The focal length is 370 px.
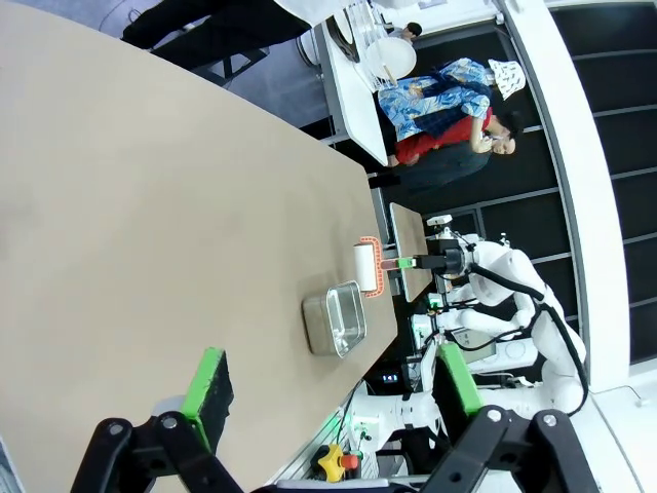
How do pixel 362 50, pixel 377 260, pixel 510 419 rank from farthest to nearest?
1. pixel 362 50
2. pixel 377 260
3. pixel 510 419

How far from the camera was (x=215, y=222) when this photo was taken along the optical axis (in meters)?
0.482

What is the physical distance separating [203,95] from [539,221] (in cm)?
401.2

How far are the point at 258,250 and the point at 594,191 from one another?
395.8 centimetres

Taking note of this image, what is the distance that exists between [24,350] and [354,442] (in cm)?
102.0

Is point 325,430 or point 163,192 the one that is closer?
point 163,192

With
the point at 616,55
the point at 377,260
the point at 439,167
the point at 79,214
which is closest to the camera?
the point at 79,214

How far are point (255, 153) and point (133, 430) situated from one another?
22.15 inches

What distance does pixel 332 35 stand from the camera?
1271 mm

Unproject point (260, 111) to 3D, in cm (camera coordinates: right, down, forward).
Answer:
(-12.4, -26.0, 64.9)

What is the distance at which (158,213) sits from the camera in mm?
388

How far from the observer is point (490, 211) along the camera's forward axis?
3865 millimetres

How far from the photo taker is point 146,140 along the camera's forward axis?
0.382 meters

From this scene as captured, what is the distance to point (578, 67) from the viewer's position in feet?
10.121

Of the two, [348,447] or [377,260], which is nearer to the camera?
[377,260]

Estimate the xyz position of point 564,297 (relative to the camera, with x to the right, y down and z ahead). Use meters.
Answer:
(2.656, 0.507, 3.579)

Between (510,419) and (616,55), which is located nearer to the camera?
(510,419)

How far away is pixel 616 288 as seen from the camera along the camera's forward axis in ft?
10.320

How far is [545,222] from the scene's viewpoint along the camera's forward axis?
3590mm

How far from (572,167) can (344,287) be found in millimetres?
3704

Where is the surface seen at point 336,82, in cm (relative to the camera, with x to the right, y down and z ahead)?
(3.2, -59.9, 122.7)

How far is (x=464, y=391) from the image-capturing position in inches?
5.04

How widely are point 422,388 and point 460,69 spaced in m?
1.886
